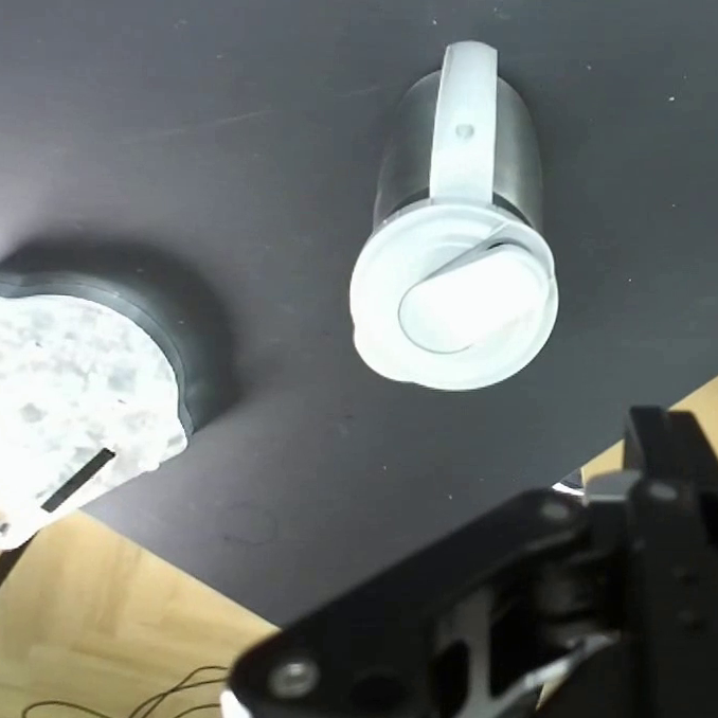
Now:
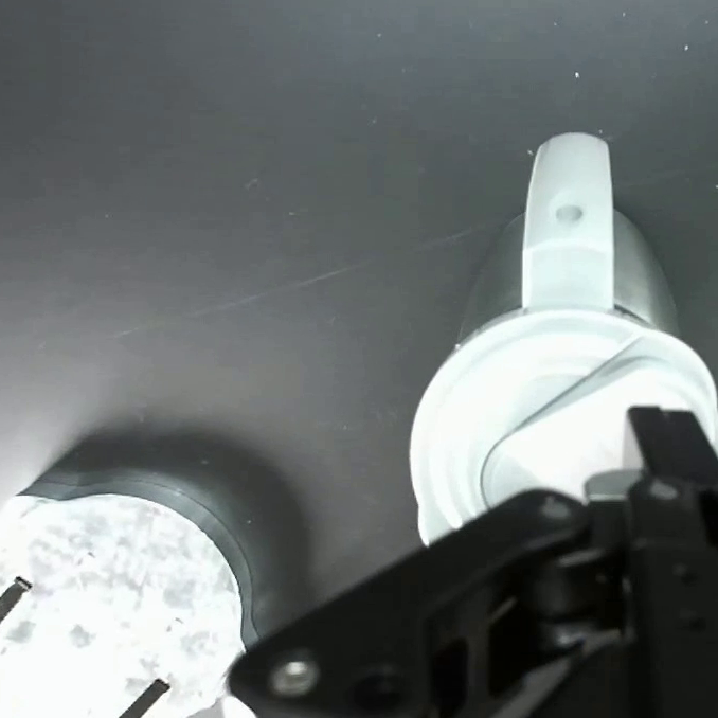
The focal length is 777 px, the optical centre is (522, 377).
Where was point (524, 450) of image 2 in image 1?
[429, 296]
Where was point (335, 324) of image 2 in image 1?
[257, 159]
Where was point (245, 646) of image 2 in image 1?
[180, 423]
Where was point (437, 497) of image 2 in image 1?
[368, 322]
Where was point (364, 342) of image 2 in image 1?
[284, 176]
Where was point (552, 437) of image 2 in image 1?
[446, 289]
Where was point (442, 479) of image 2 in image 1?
[370, 316]
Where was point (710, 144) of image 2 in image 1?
[584, 31]
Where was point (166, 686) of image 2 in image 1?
[112, 454]
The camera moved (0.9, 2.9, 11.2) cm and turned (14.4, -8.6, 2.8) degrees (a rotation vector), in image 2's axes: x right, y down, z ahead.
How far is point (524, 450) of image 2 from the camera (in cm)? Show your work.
Same point in image 1: (429, 296)
Lens distortion: small
Corrected for the turn = (429, 296) rotated by (-14.4, 8.6, -2.8) degrees = (547, 494)
Disparity in y = 494 - 450 = 44 px
Pixels from centre = 494 - 377 = 117 px
Depth = (focal length * move down - pixels from centre * move ahead) / disparity = (777 * 2.9 - 117 * 11.2) / 44 = (2253.3 - 1310.4) / 44 = 942.9 / 44 = 21.4 cm
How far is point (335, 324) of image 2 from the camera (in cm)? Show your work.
Same point in image 1: (257, 159)
Lens distortion: small
Corrected for the turn = (257, 159) rotated by (-14.4, 8.6, -2.8) degrees = (384, 374)
Disparity in y = 374 - 324 = 50 px
Pixels from centre = 374 - 377 = -3 px
Depth = (focal length * move down - pixels from centre * move ahead) / disparity = (777 * 2.9 - (-3) * 11.2) / 50 = (2253.3 - (-33.6)) / 50 = 2286.9 / 50 = 45.7 cm
